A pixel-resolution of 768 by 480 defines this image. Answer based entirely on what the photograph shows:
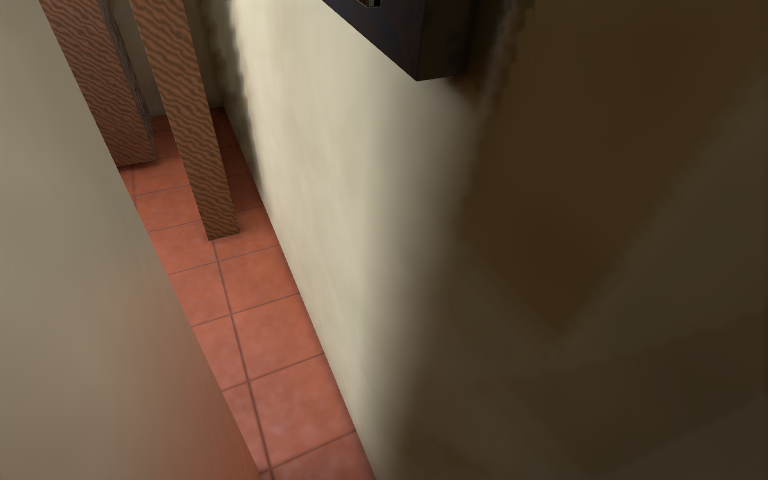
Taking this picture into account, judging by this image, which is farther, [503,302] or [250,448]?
[250,448]

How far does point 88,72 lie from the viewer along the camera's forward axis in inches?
80.92

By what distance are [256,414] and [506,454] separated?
122.9cm

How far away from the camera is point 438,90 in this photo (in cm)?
43.9

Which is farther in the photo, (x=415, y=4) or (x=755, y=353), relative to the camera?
(x=415, y=4)

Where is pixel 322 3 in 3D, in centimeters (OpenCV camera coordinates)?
(-10.3, -39.5, 68.2)

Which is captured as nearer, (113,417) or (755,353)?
(755,353)

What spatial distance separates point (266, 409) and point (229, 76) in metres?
1.724

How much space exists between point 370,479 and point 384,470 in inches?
8.12

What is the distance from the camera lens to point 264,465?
4.545 ft

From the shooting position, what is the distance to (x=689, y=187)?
0.768ft

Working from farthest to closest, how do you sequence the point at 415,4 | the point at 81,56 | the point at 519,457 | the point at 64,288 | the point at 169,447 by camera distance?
1. the point at 81,56
2. the point at 519,457
3. the point at 169,447
4. the point at 415,4
5. the point at 64,288

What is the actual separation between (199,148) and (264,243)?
22.65 inches

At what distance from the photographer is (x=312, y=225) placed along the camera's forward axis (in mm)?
1237

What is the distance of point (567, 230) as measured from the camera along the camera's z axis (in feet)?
1.068

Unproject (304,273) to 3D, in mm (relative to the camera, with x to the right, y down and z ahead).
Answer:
(-317, 134, 1630)

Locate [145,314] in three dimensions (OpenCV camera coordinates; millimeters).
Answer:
(-267, 83, 458)

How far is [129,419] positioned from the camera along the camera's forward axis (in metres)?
0.315

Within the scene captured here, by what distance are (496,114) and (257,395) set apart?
149.9 cm

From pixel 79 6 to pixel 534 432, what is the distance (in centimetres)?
247.6

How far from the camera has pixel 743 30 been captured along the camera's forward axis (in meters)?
0.194

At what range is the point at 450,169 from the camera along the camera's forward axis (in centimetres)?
45.8

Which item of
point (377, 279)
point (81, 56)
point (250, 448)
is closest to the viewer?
point (377, 279)
